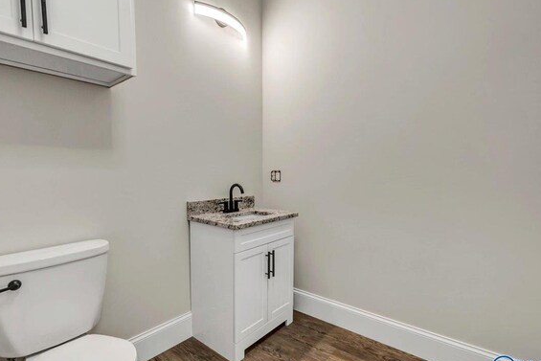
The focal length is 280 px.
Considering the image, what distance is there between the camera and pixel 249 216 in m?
2.19

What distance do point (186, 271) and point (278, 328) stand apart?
83cm

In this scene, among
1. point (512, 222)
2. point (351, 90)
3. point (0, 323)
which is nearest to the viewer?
point (0, 323)

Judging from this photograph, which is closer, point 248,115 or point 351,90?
point 351,90

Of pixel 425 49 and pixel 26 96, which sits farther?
pixel 425 49

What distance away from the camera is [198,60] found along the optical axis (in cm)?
206

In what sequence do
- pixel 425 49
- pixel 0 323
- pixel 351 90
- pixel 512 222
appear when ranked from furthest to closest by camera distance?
pixel 351 90, pixel 425 49, pixel 512 222, pixel 0 323

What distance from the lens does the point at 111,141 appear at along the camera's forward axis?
5.37 feet

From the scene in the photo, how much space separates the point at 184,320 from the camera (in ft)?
6.50

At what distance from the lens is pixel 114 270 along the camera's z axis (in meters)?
1.65

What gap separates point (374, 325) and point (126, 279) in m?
1.69

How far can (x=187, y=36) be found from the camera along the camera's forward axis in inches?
78.0

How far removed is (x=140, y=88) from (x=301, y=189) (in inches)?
54.2

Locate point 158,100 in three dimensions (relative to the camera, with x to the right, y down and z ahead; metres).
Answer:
(-0.72, -0.52, 1.84)

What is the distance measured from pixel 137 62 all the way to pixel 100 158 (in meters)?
0.63

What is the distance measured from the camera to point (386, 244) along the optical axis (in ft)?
6.21

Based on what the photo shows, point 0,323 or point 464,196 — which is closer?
point 0,323

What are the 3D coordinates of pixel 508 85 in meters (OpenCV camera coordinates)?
(1.29, -0.51, 1.44)

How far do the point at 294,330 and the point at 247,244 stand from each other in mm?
863

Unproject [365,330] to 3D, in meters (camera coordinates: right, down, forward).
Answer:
(0.70, 1.10, 1.97)

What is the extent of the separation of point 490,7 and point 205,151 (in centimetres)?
196

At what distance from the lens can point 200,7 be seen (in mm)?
1975

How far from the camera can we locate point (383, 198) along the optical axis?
189 cm
